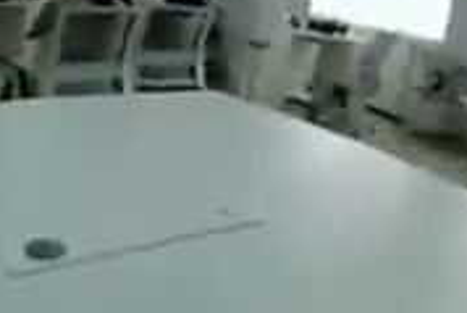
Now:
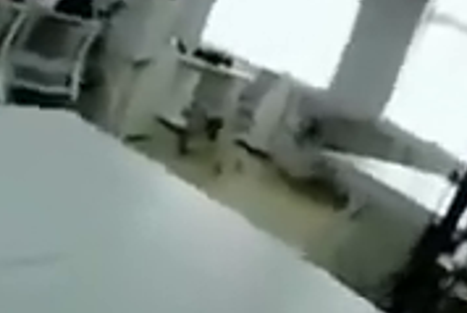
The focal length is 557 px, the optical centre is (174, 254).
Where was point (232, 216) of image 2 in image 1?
[403, 166]
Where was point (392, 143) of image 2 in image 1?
out of view
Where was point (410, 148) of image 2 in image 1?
out of view
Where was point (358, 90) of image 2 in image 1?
out of view
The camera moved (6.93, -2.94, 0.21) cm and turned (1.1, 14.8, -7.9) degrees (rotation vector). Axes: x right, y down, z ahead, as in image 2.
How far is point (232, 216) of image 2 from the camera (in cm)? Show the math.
In image 1: (403, 166)
Lens distortion: too large to triangulate
Estimated depth ~ 95.7 cm
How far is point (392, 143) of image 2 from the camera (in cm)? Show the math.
In image 1: out of view, so can't triangulate
Estimated depth ~ 464.5 cm
